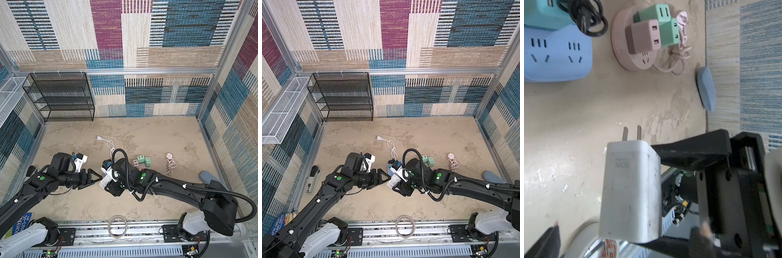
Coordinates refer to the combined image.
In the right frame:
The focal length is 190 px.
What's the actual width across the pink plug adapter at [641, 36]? 5.6 centimetres
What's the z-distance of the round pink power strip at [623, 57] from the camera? 31.6 centimetres
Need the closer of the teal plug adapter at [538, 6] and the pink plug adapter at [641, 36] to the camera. the teal plug adapter
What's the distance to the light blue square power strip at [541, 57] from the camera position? 19.7 centimetres
